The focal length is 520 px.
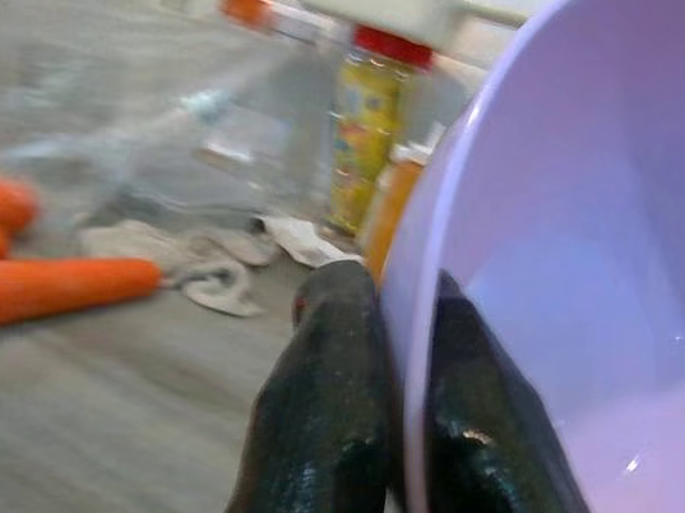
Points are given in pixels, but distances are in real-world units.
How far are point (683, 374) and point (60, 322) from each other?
0.341 metres

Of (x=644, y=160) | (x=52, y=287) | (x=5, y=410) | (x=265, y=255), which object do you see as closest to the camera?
(x=644, y=160)

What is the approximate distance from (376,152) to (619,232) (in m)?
0.490

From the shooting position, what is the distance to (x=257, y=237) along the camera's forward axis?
52.0 cm

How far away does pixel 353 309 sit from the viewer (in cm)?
6.9

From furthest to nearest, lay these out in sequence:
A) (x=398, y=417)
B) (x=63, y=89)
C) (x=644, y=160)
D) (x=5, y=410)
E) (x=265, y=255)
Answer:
(x=265, y=255), (x=63, y=89), (x=5, y=410), (x=644, y=160), (x=398, y=417)

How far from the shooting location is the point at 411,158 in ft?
1.341

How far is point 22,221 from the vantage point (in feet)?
1.296

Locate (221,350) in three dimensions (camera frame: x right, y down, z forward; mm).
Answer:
(-85, 66, 360)

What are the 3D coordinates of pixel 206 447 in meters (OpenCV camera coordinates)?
(-0.073, 0.102, 0.274)

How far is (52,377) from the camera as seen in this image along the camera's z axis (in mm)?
289

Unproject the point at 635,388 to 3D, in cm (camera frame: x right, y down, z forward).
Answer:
(7.8, 3.5, 13.5)

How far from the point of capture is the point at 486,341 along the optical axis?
0.209ft

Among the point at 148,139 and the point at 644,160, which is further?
the point at 148,139

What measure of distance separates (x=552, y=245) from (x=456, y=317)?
0.225ft

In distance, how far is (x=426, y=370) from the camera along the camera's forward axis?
61 millimetres

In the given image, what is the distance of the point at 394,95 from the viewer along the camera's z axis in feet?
1.937

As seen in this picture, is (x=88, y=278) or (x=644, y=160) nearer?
(x=644, y=160)

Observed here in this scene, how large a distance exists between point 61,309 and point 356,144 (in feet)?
1.235

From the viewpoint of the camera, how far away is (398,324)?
0.218 ft

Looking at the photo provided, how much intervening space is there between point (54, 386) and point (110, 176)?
8.84 inches

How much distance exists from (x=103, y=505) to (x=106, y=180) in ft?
0.990

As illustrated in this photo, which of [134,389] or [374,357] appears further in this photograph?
[134,389]
